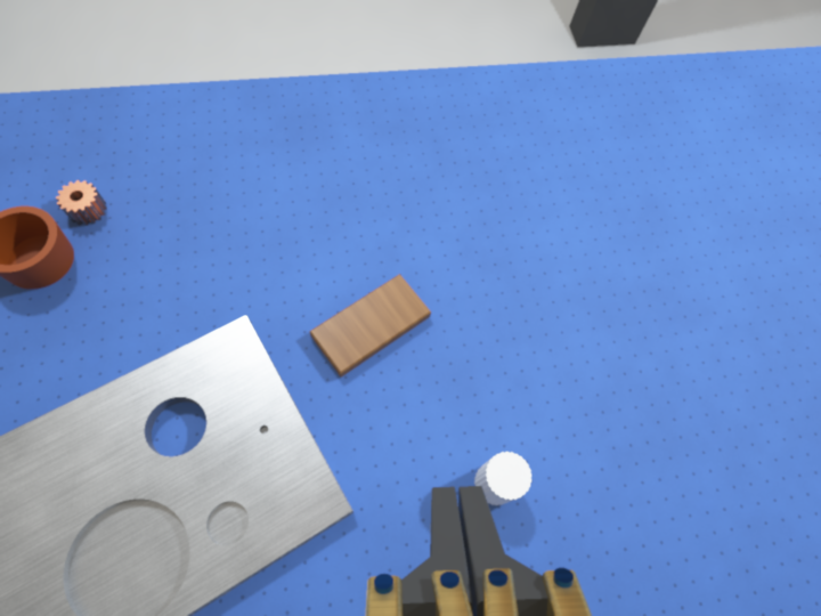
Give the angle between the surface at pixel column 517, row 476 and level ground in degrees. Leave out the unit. 0
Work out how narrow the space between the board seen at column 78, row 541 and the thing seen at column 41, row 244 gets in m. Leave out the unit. 0.073
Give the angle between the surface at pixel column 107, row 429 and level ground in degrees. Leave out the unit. 0
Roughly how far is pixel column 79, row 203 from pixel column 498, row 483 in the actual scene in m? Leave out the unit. 0.274
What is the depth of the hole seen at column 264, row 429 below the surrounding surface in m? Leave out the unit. 0.004
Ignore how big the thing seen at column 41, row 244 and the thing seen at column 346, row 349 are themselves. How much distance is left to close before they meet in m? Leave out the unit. 0.140
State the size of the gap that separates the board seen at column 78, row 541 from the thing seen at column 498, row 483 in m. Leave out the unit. 0.062
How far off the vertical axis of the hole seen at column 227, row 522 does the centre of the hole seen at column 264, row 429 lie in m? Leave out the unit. 0.045
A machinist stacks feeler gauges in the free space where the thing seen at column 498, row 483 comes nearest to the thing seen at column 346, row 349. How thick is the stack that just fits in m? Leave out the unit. 0.081
